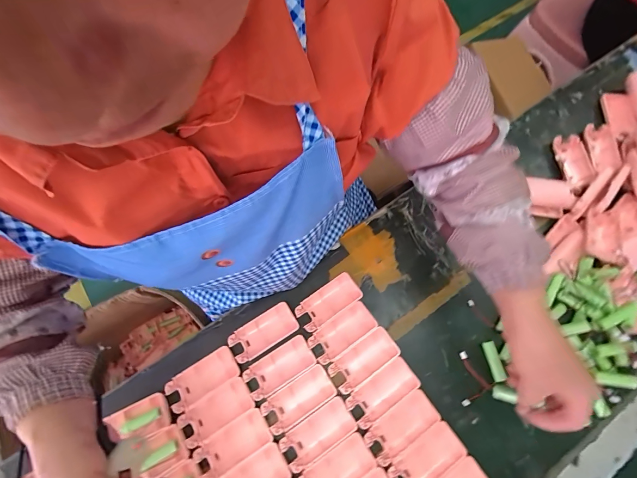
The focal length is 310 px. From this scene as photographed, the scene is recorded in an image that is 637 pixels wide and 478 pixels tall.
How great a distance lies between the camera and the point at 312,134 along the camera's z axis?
0.762ft

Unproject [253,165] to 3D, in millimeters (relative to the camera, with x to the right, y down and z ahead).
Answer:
(-52, -59, 247)

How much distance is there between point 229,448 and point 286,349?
13.8 cm

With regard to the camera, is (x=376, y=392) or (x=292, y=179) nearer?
(x=292, y=179)

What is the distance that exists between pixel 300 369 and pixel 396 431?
14.3cm

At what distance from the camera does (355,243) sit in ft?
1.585

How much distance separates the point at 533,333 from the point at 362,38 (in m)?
0.301

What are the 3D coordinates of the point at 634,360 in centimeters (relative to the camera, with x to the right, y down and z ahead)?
(40.9, 15.7, 40.0)

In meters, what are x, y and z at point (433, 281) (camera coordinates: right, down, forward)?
(0.173, 0.063, 0.465)

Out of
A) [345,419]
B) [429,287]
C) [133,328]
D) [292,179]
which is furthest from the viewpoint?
[133,328]

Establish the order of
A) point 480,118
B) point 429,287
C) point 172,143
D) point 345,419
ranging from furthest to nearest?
point 429,287, point 345,419, point 480,118, point 172,143

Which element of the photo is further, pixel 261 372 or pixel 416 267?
pixel 416 267

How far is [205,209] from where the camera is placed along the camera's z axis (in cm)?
25.4

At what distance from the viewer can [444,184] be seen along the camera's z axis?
0.362 meters

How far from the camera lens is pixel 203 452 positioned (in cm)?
39.2

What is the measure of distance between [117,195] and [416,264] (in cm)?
39.5

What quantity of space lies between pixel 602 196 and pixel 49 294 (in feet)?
2.422

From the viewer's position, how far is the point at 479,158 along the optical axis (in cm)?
32.6

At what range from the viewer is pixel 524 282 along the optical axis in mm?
303

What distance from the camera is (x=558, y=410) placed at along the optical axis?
0.300 metres

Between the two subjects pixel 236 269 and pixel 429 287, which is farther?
pixel 429 287

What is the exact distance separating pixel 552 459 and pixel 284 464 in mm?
338

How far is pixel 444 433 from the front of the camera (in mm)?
387
